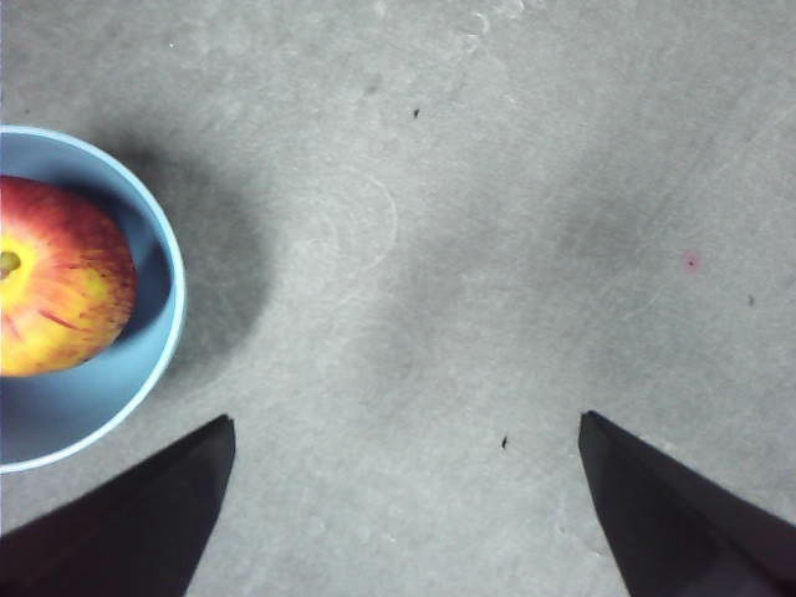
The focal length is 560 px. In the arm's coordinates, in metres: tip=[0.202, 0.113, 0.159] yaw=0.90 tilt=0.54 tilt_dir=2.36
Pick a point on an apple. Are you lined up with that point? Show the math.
Apple: pixel (67, 270)
Going straight down, the gripper lands at: (386, 410)
Offset right in the picture ≈ -0.110 m
Offset up in the picture ≈ 0.047 m
Picture right, in the arm's axes = (cos(yaw), sin(yaw)) = (cos(0.90), sin(0.90)) = (0.622, 0.783)
Picture up, in the arm's axes = (-sin(yaw), cos(yaw)) = (-0.783, 0.622)
Move = offset right · picture right + offset up · picture up = -0.110 · (0.622, 0.783) + 0.047 · (-0.783, 0.622) = (-0.105, -0.057) m
Goal = tip + move = (0.202, 0.113) + (-0.105, -0.057) = (0.097, 0.056) m
Length of the move = √((-0.105)² + (-0.057)²) = 0.119 m
Lined up (within 0.02 m)? 0.119 ≥ 0.02, so no
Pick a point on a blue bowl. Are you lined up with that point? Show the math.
Blue bowl: pixel (54, 413)
Going straight down, the gripper lands at: (386, 410)
Offset right in the picture ≈ -0.130 m
Offset up in the picture ≈ -0.001 m
Picture right, in the arm's axes = (cos(yaw), sin(yaw)) = (cos(0.90), sin(0.90)) = (0.622, 0.783)
Picture up, in the arm's axes = (-sin(yaw), cos(yaw)) = (-0.783, 0.622)
Move = offset right · picture right + offset up · picture up = -0.130 · (0.622, 0.783) + (-0.001) · (-0.783, 0.622) = (-0.080, -0.102) m
Goal = tip + move = (0.202, 0.113) + (-0.080, -0.102) = (0.122, 0.011) m
Length of the move = √((-0.080)² + (-0.102)²) = 0.130 m
Lined up (within 0.02 m)? 0.130 ≥ 0.02, so no
